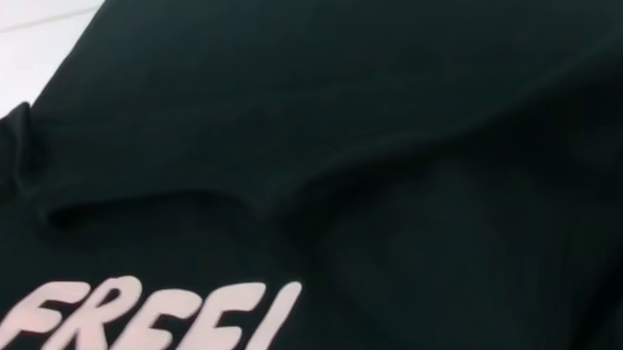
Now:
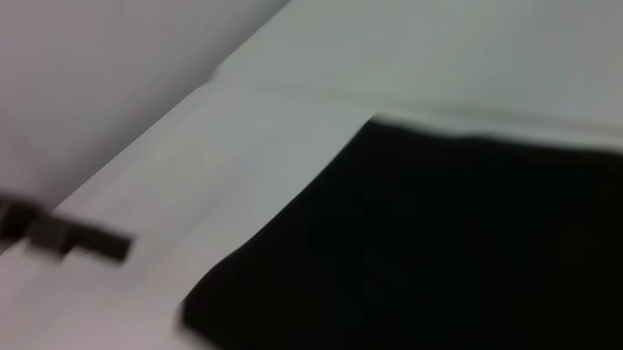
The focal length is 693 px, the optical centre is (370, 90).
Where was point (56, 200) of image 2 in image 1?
out of view
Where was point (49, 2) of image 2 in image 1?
out of view
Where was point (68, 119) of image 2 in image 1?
out of view
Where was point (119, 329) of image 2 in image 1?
out of view
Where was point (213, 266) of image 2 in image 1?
out of view
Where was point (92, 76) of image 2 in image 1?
out of view
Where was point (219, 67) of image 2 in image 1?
out of view
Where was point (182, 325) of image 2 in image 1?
out of view
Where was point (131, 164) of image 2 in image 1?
out of view
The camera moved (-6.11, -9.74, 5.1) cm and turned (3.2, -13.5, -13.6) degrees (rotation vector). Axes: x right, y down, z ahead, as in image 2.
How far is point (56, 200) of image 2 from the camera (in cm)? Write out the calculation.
In image 1: out of view, so can't triangulate
Depth: about 84.9 cm
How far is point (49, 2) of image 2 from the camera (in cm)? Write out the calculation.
In image 1: out of view, so can't triangulate
Depth: about 81.7 cm
